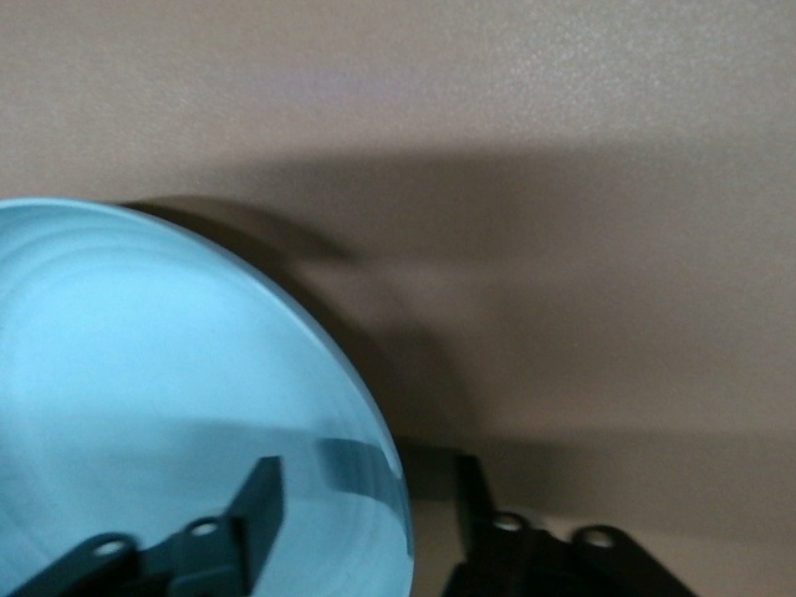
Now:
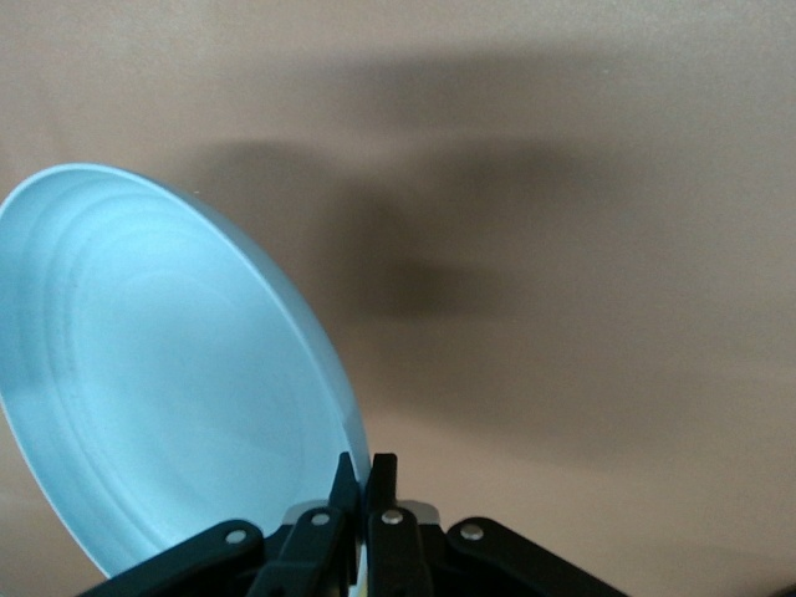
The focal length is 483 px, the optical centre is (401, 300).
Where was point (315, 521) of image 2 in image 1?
on the gripper
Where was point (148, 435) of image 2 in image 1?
out of view
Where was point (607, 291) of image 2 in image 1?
[467, 282]
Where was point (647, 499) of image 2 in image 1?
out of view
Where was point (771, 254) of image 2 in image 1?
[742, 175]
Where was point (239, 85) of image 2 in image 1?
out of view
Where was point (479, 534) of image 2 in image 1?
on the gripper
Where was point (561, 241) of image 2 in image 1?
[373, 195]
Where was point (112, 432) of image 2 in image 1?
out of view
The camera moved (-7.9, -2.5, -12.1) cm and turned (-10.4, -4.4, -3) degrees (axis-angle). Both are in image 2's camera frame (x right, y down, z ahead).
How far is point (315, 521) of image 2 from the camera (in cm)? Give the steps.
Same point in image 1: it moves with the camera, so can't triangulate
Estimated depth ≈ 11.5 cm
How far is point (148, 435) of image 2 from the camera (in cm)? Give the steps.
Same point in image 1: out of view, so can't triangulate
Estimated depth ≈ 22.2 cm
